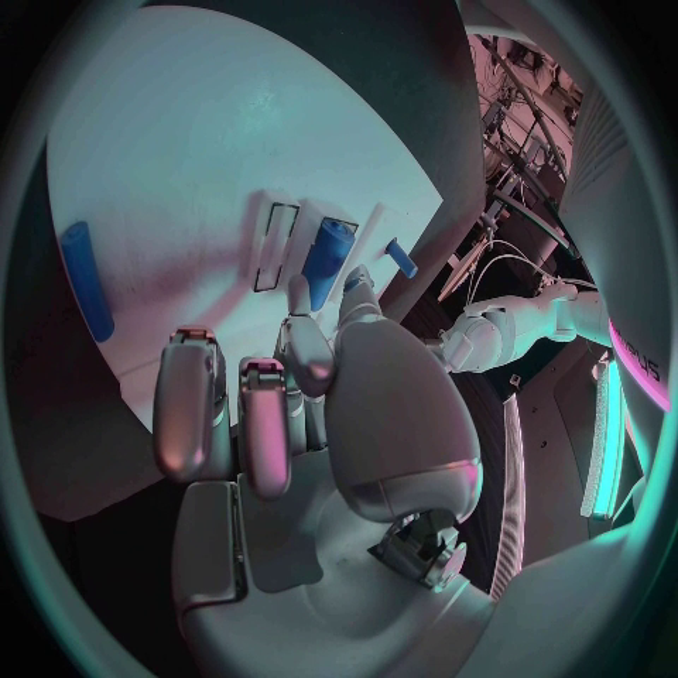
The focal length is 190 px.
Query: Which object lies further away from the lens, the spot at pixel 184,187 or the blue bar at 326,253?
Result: Of the spot at pixel 184,187 and the blue bar at 326,253, the one farther from the camera is the blue bar at 326,253.
